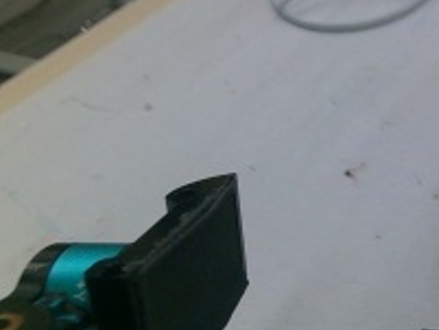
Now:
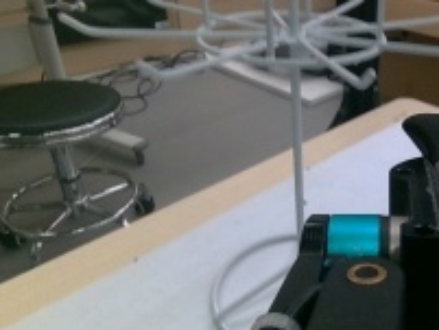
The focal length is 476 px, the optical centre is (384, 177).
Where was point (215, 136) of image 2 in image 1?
out of view
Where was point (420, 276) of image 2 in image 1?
moved
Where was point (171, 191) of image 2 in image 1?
hidden
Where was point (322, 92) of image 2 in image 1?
out of view
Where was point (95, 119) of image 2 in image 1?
out of view
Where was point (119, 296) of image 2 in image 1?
[189, 10]
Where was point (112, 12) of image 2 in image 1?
out of view
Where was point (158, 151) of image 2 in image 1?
out of view
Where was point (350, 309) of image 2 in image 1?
on the gripper
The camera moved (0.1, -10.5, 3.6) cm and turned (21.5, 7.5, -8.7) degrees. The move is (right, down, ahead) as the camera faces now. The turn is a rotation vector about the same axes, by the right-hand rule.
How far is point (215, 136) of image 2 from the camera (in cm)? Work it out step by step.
In image 1: out of view, so can't triangulate
Estimated depth: about 197.1 cm
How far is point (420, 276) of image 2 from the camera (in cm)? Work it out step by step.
In image 1: it moved, so can't triangulate
Estimated depth: about 8.3 cm
